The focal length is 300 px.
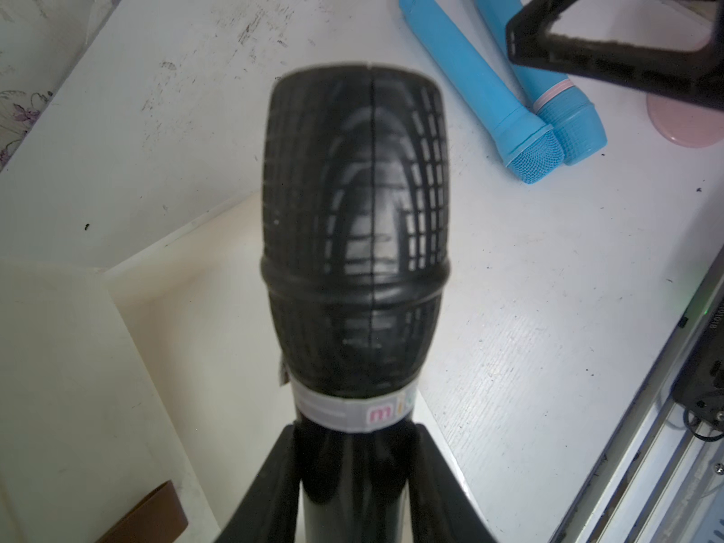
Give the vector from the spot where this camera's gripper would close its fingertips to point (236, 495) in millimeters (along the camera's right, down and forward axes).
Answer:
(-126, 164, 215)

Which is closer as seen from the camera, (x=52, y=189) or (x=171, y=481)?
(x=171, y=481)

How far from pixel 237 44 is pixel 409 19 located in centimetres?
19.6

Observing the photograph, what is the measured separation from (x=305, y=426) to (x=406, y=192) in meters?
0.060

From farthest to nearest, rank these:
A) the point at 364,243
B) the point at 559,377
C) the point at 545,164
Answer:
the point at 559,377 > the point at 545,164 > the point at 364,243

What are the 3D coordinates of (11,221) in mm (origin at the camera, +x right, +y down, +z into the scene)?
(-403, -54, 340)

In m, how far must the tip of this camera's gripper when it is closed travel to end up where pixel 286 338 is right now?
0.045

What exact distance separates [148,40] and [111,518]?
0.444 meters

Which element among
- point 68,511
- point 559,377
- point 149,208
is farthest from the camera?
point 149,208

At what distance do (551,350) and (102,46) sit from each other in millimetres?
599

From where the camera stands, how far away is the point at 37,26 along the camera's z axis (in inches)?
12.96

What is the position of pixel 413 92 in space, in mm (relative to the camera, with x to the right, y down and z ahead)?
(10, -33, 60)

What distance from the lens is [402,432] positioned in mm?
79

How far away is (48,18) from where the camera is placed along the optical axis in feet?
1.092

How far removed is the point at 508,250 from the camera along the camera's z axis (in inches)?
12.76

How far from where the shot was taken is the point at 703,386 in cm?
30.0

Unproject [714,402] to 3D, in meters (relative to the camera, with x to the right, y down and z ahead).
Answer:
(0.335, 0.117, 0.297)

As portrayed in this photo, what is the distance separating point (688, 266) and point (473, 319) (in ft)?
0.740

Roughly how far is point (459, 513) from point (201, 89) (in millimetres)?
423

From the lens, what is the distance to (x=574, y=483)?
31.0 cm

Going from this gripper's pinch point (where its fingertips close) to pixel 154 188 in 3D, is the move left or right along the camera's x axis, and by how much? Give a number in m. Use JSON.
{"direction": "left", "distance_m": 0.232}

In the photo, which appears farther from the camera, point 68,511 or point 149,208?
point 149,208

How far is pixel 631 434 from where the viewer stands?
0.311 meters

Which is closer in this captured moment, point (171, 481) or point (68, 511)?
point (68, 511)

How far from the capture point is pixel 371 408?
0.072 meters

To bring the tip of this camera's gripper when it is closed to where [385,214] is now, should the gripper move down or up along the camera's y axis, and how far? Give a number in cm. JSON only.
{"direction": "up", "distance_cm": 6.0}

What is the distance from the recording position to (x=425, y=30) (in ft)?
1.061
